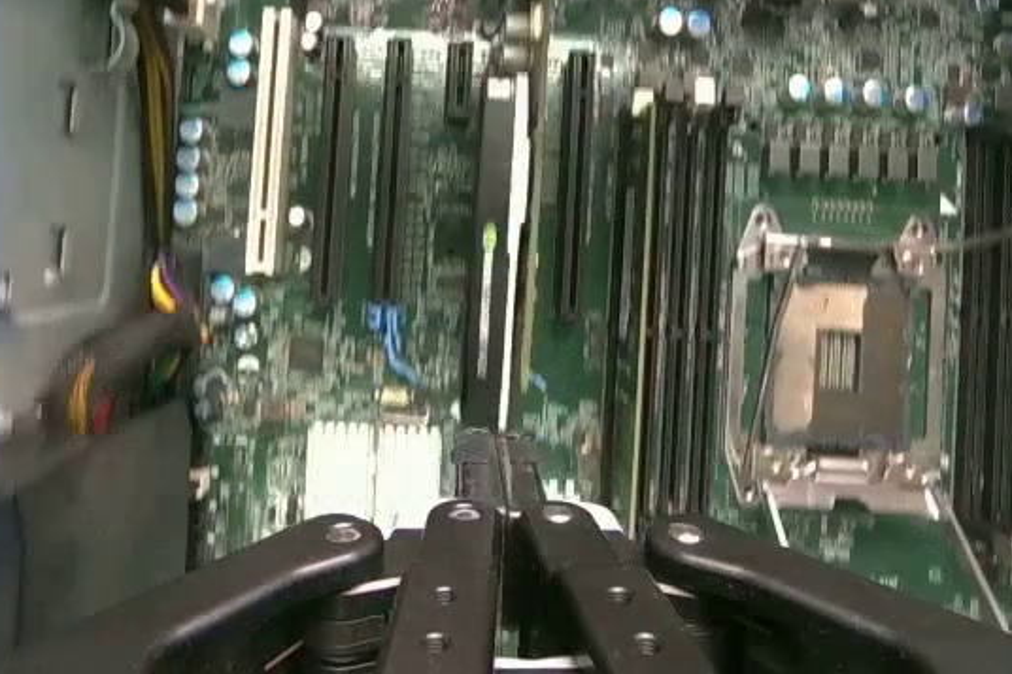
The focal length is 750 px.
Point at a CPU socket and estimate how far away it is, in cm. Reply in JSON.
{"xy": [831, 401], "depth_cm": 25.4}
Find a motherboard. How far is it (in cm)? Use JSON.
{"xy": [761, 346], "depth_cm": 25.4}
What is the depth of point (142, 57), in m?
0.230
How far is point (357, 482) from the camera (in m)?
0.247
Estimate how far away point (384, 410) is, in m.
0.250
